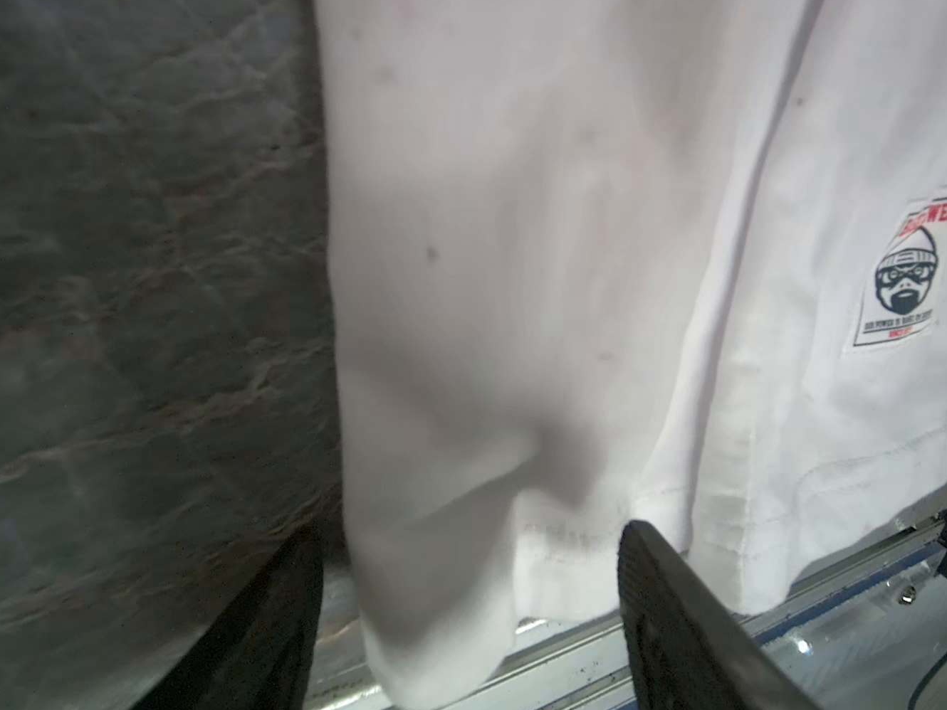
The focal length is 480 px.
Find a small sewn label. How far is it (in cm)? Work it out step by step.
Position in the image: (896, 315)
Endpoints: (888, 342), (927, 200)
Size in the image = √((927 − 888)² + (342 − 200)²) = 147 px
Physical size ≈ 3.8 cm
Distance from the camera = focal length × physical size ÷ size in the image = 480 × 3.8 ÷ 147 = 12.4 cm
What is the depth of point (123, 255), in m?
0.065
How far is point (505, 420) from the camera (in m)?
0.092
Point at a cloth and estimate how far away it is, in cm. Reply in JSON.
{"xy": [716, 122], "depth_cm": 8.4}
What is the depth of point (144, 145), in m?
0.062
